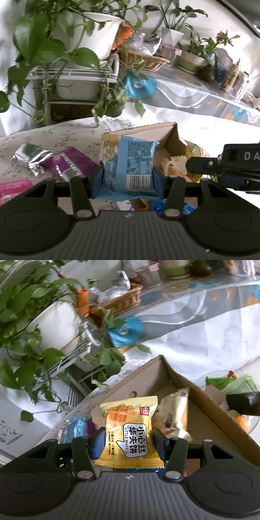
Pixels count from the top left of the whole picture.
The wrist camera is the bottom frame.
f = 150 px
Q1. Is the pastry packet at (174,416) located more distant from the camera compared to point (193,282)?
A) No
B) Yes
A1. A

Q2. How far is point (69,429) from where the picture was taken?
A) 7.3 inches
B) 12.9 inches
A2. A

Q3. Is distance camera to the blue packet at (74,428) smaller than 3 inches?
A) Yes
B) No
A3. B

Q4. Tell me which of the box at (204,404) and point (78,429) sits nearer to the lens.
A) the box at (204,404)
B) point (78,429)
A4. B

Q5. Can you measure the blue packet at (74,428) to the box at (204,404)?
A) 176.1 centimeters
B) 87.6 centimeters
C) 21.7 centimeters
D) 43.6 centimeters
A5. C

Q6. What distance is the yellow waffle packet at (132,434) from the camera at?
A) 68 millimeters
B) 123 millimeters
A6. B

